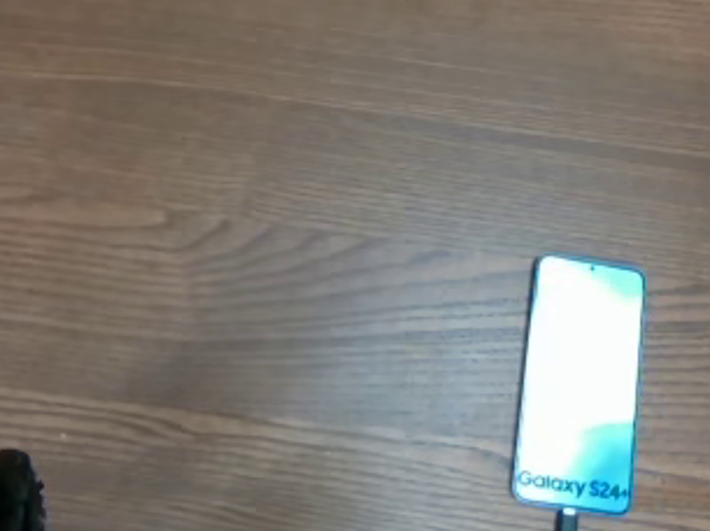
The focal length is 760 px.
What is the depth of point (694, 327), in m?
0.51
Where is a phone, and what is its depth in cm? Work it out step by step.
Position in the image: (583, 348)
Edge pixels: (570, 505), (595, 262)
Apparent size = sqrt((595 - 570)^2 + (505 - 262)^2) = 244 px
Actual size ≈ 15.6 cm
Distance from the camera = focal length * actual size / apparent size = 760 * 15.6 / 244 = 48.6 cm
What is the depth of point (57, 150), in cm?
49.6
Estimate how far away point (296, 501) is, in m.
0.45
